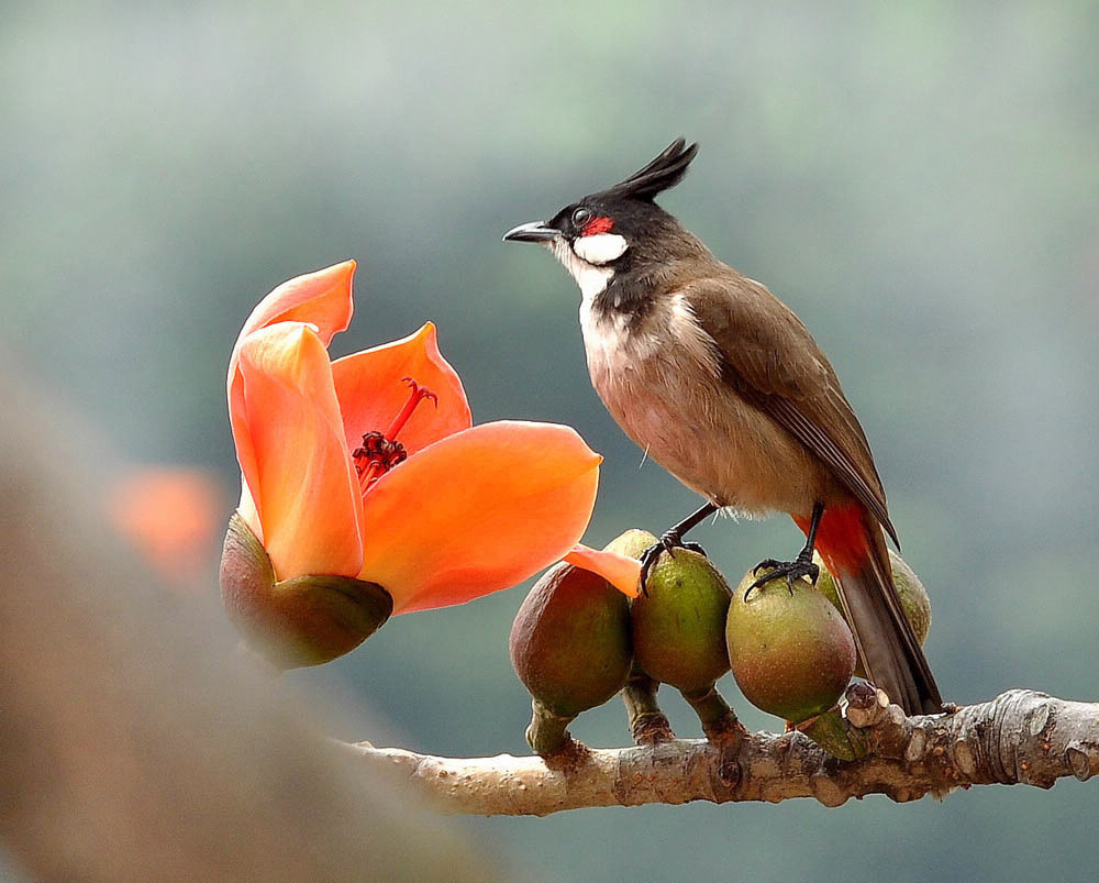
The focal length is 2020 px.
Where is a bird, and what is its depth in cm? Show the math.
Location: (732, 401)
Edge pixels: (587, 199), (939, 709)
Span in the image = sqrt((939 - 587)**2 + (709 - 199)**2) = 620 px
True span ~ 17.5 cm
Depth = focal length * true span / span in the image = 2020 * 17.5 / 620 = 57.0 cm
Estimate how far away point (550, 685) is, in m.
0.392
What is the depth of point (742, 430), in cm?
56.1
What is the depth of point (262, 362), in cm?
35.3
